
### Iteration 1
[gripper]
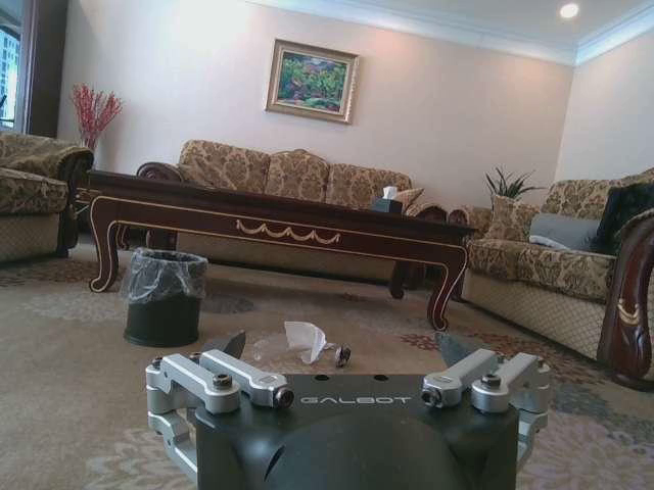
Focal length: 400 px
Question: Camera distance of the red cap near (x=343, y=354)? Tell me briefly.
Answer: Looks like 4.0 feet.

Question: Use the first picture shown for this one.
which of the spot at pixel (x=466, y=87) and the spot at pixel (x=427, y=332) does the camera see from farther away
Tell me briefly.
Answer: The spot at pixel (x=466, y=87) is further.

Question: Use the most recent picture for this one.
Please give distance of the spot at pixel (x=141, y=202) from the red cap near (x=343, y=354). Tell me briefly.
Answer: About 3.5 feet.


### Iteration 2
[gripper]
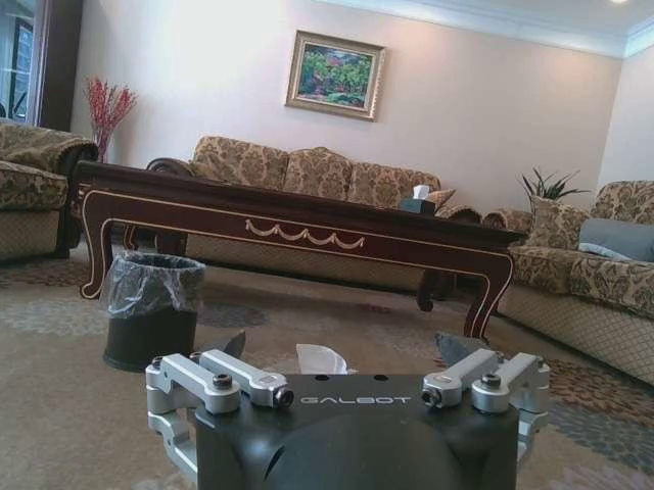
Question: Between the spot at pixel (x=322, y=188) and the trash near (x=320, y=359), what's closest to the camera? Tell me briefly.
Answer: The closer one is the trash near (x=320, y=359).


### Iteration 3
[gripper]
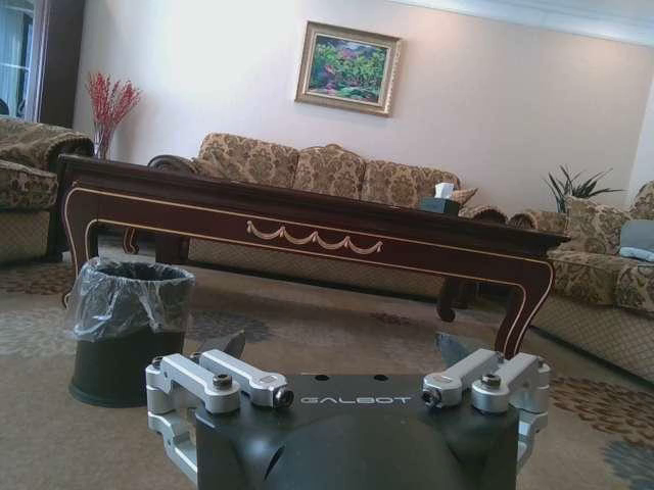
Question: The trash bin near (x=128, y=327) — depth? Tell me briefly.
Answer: The depth is 2.5 feet.


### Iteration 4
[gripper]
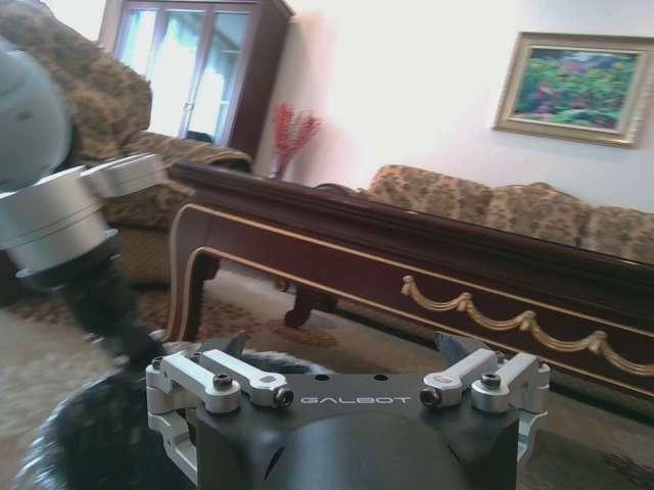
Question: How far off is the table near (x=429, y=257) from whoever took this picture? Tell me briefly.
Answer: Looks like 2.5 feet.

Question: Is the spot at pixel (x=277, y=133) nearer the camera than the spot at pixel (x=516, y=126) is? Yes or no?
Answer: No.

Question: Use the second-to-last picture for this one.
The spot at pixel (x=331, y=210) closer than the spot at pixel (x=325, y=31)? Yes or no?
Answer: Yes.

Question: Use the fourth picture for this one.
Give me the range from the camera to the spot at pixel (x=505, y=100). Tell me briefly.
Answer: Approximately 8.7 feet.

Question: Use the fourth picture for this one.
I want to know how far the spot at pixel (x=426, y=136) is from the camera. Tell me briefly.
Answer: It's about 9.4 feet away.

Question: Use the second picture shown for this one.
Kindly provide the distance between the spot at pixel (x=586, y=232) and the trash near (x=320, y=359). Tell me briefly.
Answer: approx 6.2 feet

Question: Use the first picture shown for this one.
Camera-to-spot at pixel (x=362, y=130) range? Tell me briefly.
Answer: The camera is 12.5 feet from the spot at pixel (x=362, y=130).

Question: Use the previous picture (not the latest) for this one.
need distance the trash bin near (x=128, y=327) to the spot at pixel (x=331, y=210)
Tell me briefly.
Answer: ~2.4 feet

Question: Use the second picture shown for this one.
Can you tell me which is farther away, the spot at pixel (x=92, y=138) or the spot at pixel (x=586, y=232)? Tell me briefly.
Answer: It's the spot at pixel (x=92, y=138).

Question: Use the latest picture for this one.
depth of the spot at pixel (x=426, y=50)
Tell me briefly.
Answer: 9.4 feet from the camera.

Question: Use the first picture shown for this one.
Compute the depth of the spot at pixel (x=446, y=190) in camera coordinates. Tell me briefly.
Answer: Estimated at 12.9 feet.

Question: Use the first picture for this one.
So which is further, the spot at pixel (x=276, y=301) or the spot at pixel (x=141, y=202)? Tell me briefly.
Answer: The spot at pixel (x=276, y=301) sits farther back.

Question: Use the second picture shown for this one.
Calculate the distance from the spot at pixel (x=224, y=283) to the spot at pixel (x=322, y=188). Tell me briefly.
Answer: My estimate is 4.6 feet.

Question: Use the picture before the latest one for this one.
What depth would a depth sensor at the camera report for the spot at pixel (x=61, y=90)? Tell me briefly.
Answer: 10.1 feet from the camera.

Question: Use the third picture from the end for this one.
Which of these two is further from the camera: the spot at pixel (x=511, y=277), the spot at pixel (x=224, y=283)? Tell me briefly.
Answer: I'd go with the spot at pixel (x=224, y=283).

